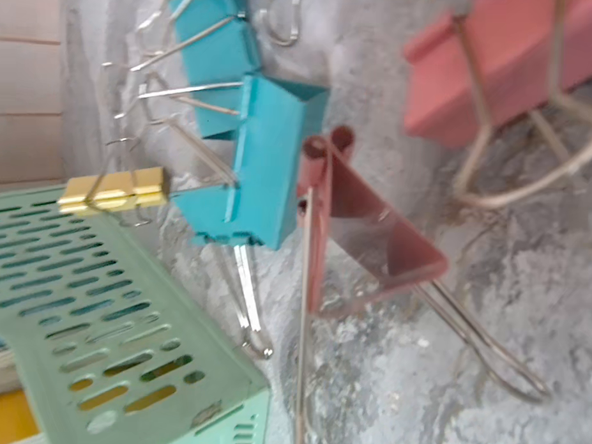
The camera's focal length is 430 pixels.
Depth of the spot at pixel [517, 55] from the viewer (metres)? Digits only. 0.080
how far is it the spot at pixel [144, 234] to the spot at pixel [33, 432]
I need it in metres. Digits only. 0.129
The spot at pixel [545, 269] from the spot at pixel [481, 70], distance (metres)? Digits only. 0.046
From where the camera stands, is the spot at pixel [481, 70] or the spot at pixel [444, 310] closer? spot at pixel [481, 70]
Give me the depth of the spot at pixel [33, 432]. I need it in metres. Digits only. 0.183
